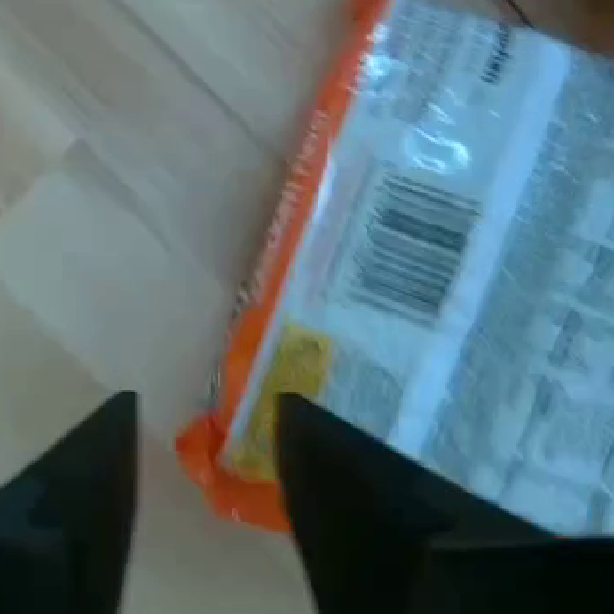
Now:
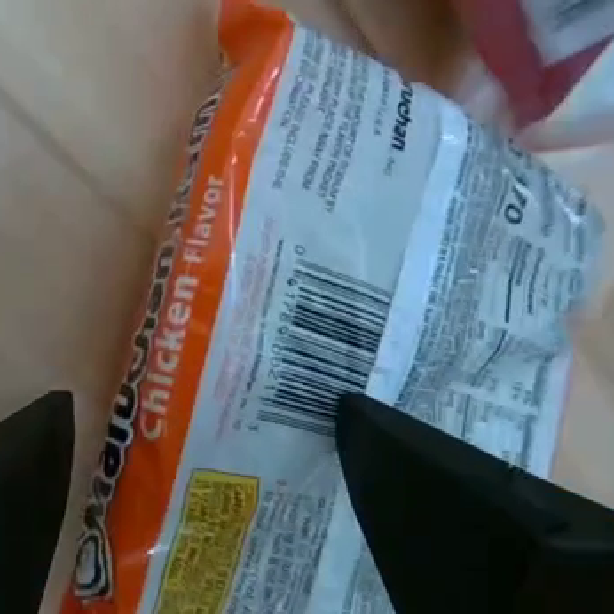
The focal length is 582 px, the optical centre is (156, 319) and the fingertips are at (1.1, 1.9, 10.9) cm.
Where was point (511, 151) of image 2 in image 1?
out of view
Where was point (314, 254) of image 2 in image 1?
[402, 169]
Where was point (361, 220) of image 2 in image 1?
[449, 143]
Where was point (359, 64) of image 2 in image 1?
[454, 16]
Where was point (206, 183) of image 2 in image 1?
[314, 116]
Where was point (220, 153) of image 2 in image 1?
[329, 95]
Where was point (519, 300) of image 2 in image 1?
out of view
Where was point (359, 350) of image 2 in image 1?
[442, 248]
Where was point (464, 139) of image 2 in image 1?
[567, 71]
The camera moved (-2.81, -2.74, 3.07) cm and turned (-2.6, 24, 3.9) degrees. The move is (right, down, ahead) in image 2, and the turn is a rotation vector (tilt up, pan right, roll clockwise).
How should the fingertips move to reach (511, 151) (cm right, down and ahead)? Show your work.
Same point in image 1: out of view, so can't triangulate
Depth ~ 11.9 cm
Right of the camera ~ 7.4 cm
Down from the camera ~ -3.5 cm
Offset = (right, down, depth) - fingertips = (7.4, -3.5, 11.9) - (1.1, 1.9, 10.9) = (6.3, -5.4, 1.0) cm
Between the fingers? no
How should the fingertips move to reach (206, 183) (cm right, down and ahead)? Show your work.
Same point in image 1: (314, 116)
Lens distortion: small
Without the rotation = (314, 116) rotated by (2.6, -24, -3.9) degrees = (51, 88)
Shift in x = 51 - 206 = -155 px
Pixels from centre = 51 - 156 = -105 px
Depth = (focal length * move right - pixels from centre * move ahead) / shift = (582 * (-2.81) - (-105) * 3.07) / (-155) = (-1635.42 - (-322.35)) / (-155) = -1313.07 / (-155) = 8.5 cm
Right of the camera = (x - centre x) * depth / focal length = (206 - 156) * 8.5 / 582 = 0.7 cm
Down from the camera = (y - centre y) * depth / focal length = (183 - 319) * 8.5 / 582 = -2.0 cm
Offset = (right, down, depth) - fingertips = (0.7, -2.0, 8.5) - (1.1, 1.9, 10.9) = (-0.4, -3.9, -2.4) cm
Between the fingers? no
